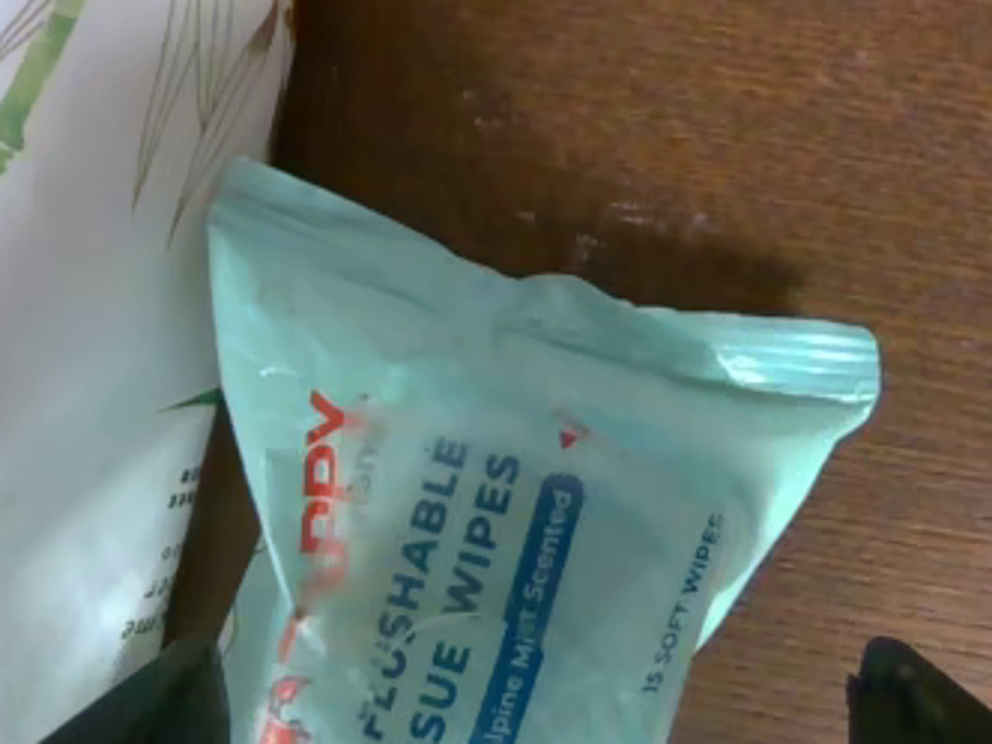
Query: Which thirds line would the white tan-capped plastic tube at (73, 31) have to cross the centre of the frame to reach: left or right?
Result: right
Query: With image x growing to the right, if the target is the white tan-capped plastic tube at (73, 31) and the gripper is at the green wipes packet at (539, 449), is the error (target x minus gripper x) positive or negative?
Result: negative
